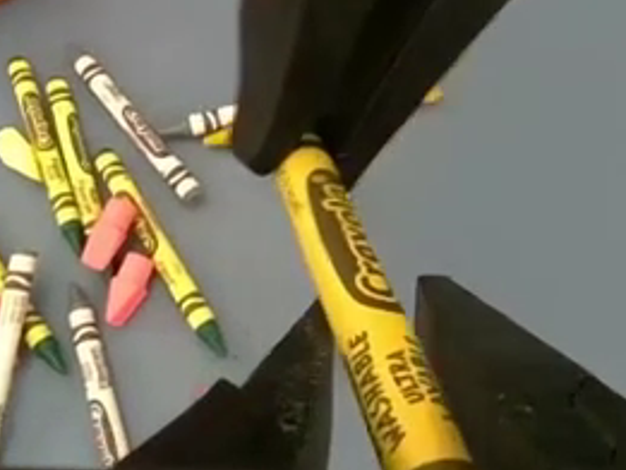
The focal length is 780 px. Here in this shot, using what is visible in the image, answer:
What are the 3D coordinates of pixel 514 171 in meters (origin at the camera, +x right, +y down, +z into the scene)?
(0.074, -0.024, 0.290)

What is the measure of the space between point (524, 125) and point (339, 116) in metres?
0.199

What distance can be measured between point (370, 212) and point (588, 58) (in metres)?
0.111

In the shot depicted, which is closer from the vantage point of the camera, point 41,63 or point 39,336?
point 39,336

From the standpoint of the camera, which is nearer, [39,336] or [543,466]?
[543,466]

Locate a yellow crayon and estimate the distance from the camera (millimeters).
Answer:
(372,351), 89 millimeters

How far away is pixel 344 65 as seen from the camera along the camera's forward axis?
11.0 centimetres

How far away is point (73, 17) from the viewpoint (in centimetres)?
31.8

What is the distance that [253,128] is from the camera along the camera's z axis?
4.56 inches

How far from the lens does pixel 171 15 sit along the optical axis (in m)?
0.318

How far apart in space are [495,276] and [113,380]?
5.31 inches

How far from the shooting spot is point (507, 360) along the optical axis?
0.264 ft

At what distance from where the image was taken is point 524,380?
7.6 centimetres

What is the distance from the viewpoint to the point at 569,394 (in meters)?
0.073

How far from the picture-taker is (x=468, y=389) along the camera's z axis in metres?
0.078

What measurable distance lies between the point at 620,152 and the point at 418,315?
0.734 ft

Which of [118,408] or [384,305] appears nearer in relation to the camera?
[384,305]

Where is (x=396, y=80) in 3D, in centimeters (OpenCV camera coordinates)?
(1.2, -2.3, 11.2)
